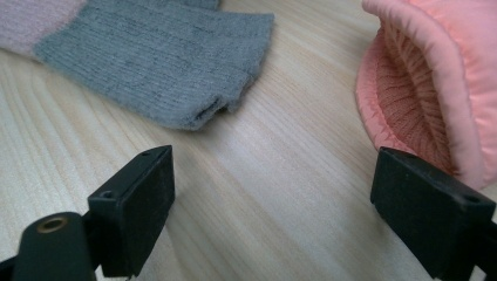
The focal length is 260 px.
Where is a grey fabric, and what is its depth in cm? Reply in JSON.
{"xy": [168, 56], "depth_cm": 13.1}
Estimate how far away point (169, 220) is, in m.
0.099
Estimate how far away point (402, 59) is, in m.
0.100
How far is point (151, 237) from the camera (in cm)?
7.3
